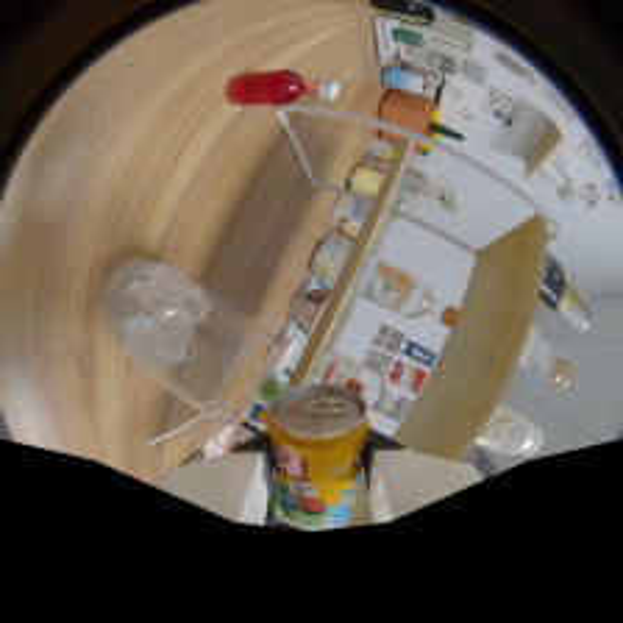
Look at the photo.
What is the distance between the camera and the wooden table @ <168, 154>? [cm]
13 centimetres.
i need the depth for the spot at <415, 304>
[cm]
Looks like 18 centimetres.
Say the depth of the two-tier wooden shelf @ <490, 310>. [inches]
I'd say 9 inches.
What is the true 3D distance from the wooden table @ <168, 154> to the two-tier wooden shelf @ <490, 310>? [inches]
They're about 14 inches apart.
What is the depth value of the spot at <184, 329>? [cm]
11 centimetres from the camera.
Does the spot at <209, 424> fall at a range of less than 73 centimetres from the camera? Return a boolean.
True
